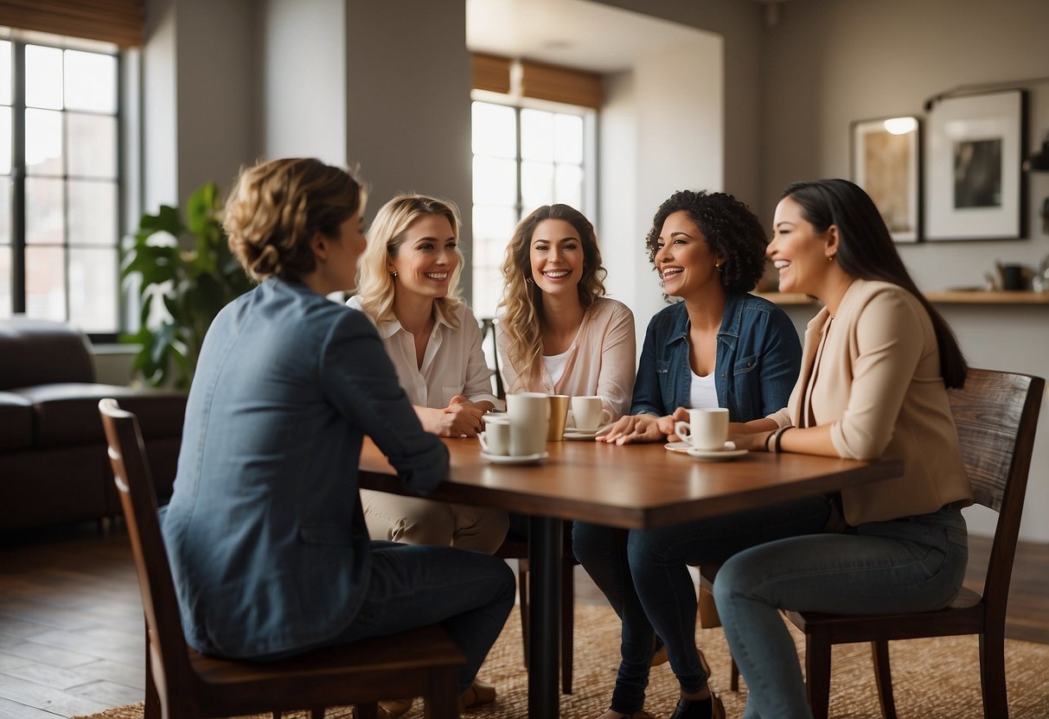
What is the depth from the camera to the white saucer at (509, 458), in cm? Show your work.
Edges: (480, 457), (547, 458)
True span across the view ≈ 10.4 cm
Span in the image = sqrt((547 - 480)^2 + (458 - 457)^2) = 67 px
Focal length ≈ 1110 px
Distance from the camera = focal length * true span / span in the image = 1110 * 10.4 / 67 = 172.3 cm
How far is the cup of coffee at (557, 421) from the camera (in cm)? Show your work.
Edges: (559, 394), (558, 441)
True span across the view ≈ 8.9 cm
Span in the image = sqrt((559 - 558)^2 + (441 - 394)^2) = 47 px
Distance from the camera = focal length * true span / span in the image = 1110 * 8.9 / 47 = 210.2 cm
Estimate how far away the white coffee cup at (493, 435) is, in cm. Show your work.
Edges: (495, 415), (495, 456)
True span across the view ≈ 6.4 cm
Span in the image = 456 - 415 = 41 px
Distance from the camera = focal length * true span / span in the image = 1110 * 6.4 / 41 = 173.3 cm
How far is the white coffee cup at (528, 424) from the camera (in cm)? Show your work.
Edges: (528, 392), (528, 456)
True span across the view ≈ 10.1 cm
Span in the image = 456 - 392 = 64 px
Distance from the camera = focal length * true span / span in the image = 1110 * 10.1 / 64 = 175.2 cm
